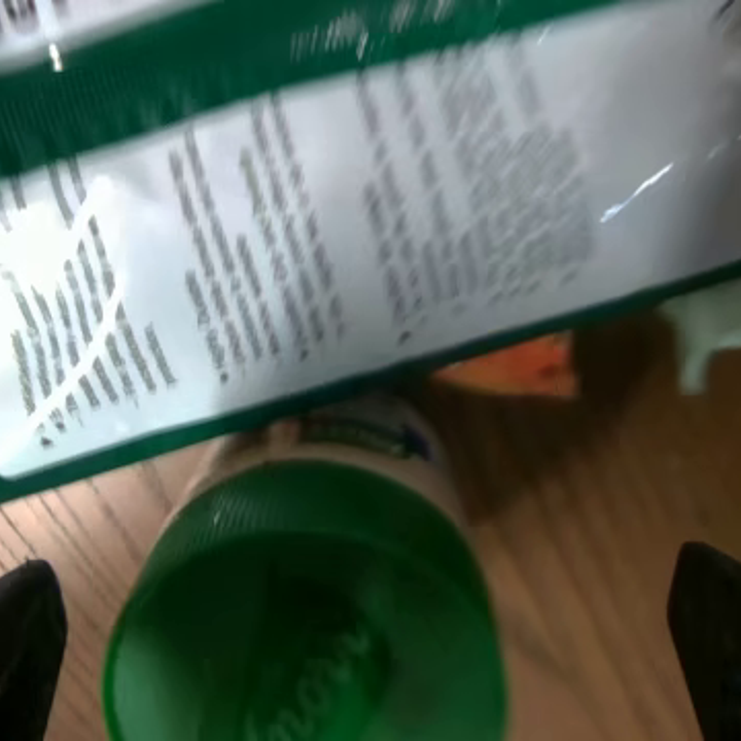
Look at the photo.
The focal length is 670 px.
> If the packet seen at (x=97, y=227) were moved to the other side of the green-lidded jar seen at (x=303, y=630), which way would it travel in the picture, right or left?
Right
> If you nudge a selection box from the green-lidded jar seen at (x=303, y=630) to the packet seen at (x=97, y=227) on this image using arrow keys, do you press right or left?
Left
